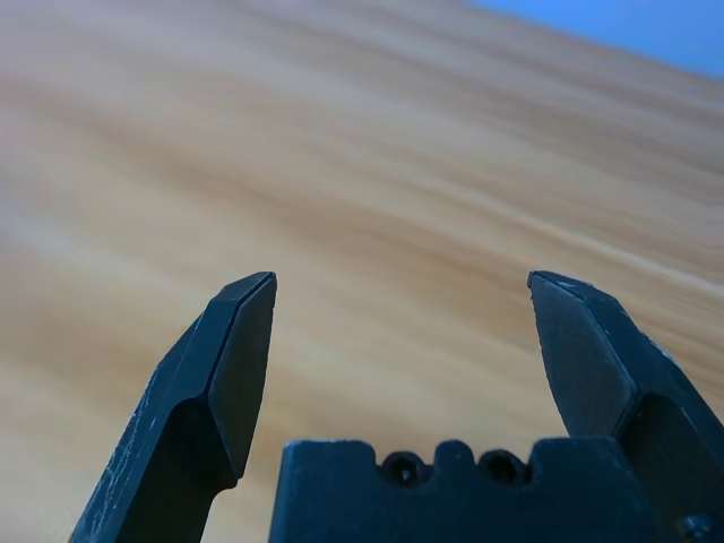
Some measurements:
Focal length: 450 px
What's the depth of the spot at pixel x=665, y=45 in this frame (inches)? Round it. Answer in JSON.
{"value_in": 28}

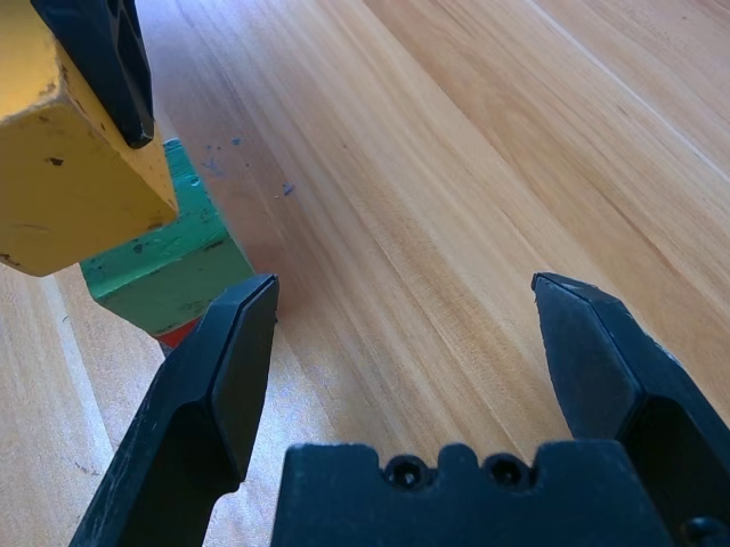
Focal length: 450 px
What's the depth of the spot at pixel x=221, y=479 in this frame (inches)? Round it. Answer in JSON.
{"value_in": 3}

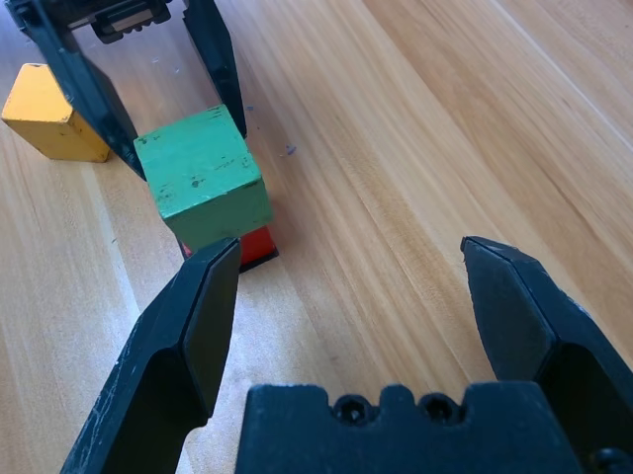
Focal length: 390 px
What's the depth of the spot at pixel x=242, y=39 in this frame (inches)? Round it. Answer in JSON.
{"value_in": 11}

